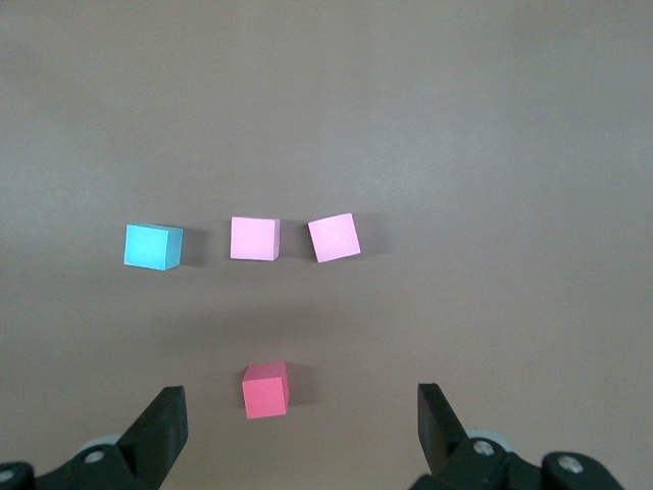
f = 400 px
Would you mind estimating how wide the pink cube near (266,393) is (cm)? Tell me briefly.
The real-world width of the pink cube near (266,393) is close to 6.8 cm.
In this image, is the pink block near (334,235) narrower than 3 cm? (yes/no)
no
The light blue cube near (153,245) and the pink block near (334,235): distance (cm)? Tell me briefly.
From the light blue cube near (153,245) to the pink block near (334,235) it is 25.9 cm.
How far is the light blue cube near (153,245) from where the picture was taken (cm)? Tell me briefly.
The distance between the lens and the light blue cube near (153,245) is 56.3 cm.
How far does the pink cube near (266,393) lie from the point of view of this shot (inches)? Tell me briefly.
The estimated depth of the pink cube near (266,393) from the camera is 23.0 in.
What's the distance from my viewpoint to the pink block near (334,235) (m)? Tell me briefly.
The pink block near (334,235) lies at roughly 0.560 m from the camera.
